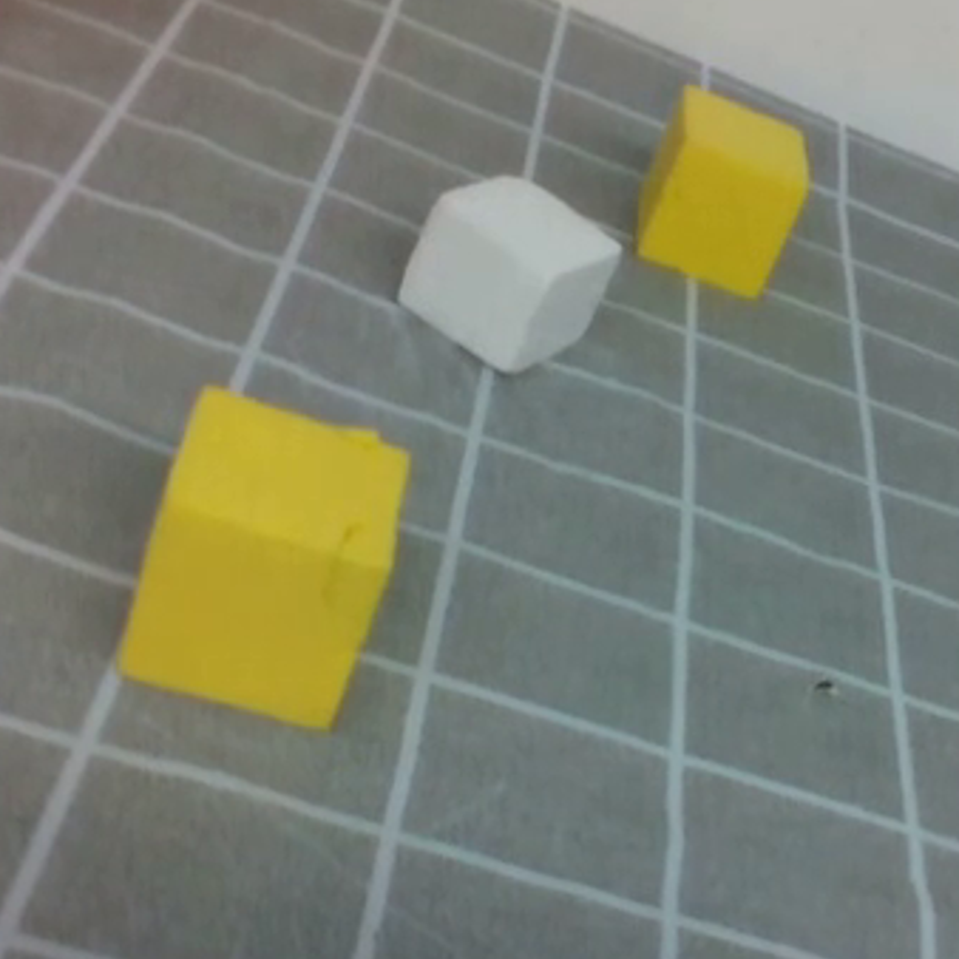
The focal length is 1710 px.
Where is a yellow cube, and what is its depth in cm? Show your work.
Position in the image: (268, 560)
Opposite edges: (227, 701), (309, 418)
Span in pixels = √((309 - 227)² + (701 - 418)²) = 295 px
True span ≈ 4.7 cm
Distance from the camera = focal length × true span / span in pixels = 1710 × 4.7 / 295 = 27.2 cm
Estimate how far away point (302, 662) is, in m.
0.266
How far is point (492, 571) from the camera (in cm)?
32.4
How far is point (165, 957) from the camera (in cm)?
23.5
